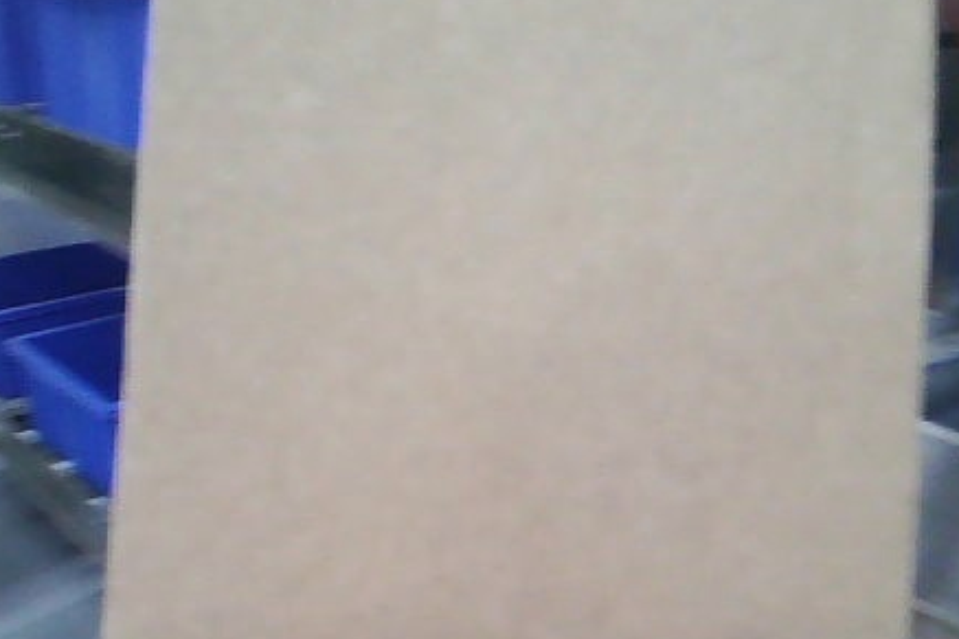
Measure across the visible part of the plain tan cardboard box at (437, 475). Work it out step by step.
Actual size: about 5.6 cm
Opposite edges: (124, 462), (911, 496)
Apparent size = sqrt((911 - 124)^2 + (496 - 462)^2) = 788 px
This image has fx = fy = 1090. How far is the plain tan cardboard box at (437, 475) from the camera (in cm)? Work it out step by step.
Depth = focal length * actual size / apparent size = 1090 * 5.6 / 788 = 7.7 cm
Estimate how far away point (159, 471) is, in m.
0.078
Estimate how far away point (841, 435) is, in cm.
7.7
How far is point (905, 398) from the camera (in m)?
0.076
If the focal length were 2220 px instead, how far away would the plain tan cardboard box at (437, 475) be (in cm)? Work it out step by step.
Depth = focal length * actual size / apparent size = 2220 * 5.6 / 788 = 15.8 cm
